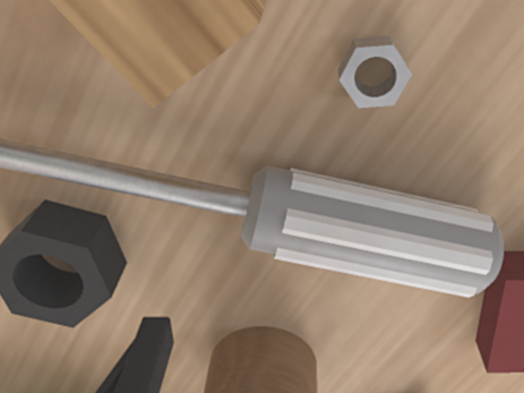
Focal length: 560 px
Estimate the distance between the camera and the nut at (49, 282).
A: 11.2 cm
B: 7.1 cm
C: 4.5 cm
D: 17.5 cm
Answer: D
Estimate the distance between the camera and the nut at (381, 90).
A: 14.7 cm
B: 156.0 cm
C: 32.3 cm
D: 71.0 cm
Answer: A
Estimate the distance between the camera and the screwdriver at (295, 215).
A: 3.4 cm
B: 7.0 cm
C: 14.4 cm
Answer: C
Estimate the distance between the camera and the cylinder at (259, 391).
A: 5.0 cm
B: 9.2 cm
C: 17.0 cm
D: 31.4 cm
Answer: C
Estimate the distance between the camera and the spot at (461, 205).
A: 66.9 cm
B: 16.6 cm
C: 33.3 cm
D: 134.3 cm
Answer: B
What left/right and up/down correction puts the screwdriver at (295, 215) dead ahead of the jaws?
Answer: left 1.4 cm / up 0.7 cm
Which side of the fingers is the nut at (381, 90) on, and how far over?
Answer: right 0.8 cm
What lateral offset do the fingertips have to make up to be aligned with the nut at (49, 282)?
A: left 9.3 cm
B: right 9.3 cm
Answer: A
